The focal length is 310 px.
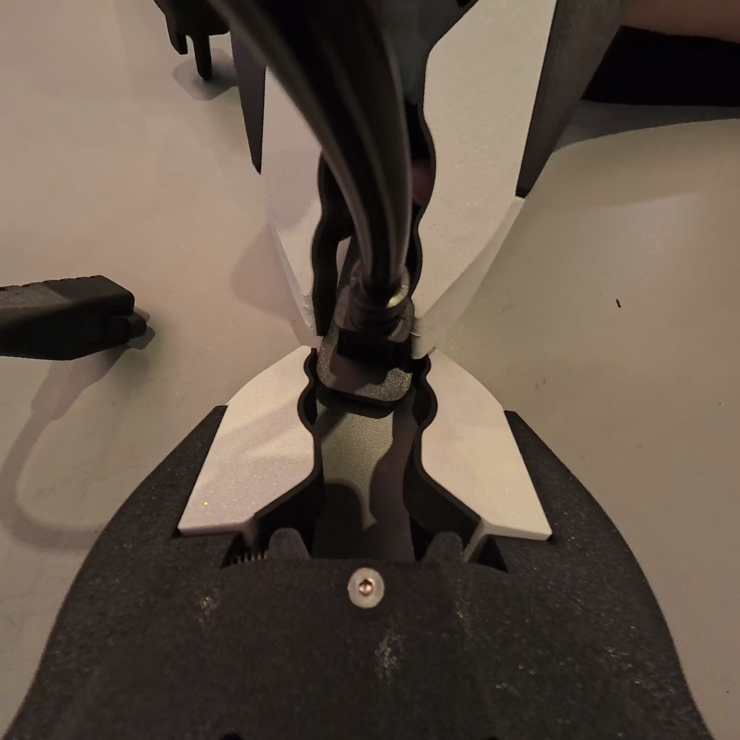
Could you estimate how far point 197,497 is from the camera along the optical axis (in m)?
0.067

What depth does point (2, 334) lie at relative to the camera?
0.103 m

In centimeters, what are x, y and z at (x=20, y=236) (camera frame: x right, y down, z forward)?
(-17.9, -6.9, 16.0)

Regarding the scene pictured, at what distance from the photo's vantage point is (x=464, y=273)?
8.9cm

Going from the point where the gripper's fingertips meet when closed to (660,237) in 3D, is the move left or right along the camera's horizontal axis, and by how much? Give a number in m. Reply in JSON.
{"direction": "right", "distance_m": 0.155}

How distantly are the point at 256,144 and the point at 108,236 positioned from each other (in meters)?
0.117

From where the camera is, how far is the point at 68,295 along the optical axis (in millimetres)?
117

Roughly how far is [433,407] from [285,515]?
1.98 inches

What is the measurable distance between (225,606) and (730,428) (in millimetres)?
209

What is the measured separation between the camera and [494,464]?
0.076 m

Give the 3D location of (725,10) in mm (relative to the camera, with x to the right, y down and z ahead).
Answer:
(169, -171, 147)

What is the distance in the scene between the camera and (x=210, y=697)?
3.9 centimetres

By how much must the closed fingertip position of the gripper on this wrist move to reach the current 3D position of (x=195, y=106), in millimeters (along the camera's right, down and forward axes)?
(-100, -144, 36)

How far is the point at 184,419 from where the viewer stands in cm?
14.0

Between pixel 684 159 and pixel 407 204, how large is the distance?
23.0cm

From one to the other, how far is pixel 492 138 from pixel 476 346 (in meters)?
0.089

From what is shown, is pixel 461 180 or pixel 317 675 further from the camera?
pixel 461 180

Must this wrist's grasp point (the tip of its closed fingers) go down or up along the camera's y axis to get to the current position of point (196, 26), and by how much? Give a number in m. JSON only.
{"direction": "up", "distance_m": 0.164}

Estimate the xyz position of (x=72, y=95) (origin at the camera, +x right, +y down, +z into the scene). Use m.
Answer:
(-0.173, -0.160, 0.181)

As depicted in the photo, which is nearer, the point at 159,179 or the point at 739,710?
the point at 739,710

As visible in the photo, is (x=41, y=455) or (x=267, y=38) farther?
(x=41, y=455)

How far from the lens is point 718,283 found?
158mm

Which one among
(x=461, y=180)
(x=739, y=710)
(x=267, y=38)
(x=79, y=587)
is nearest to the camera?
(x=267, y=38)

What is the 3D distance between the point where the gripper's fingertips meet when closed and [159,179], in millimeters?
150

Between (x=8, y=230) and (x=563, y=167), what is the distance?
298 mm

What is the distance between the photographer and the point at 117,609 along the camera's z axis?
0.050m

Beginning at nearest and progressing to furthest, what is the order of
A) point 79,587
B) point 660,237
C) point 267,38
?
point 267,38
point 79,587
point 660,237
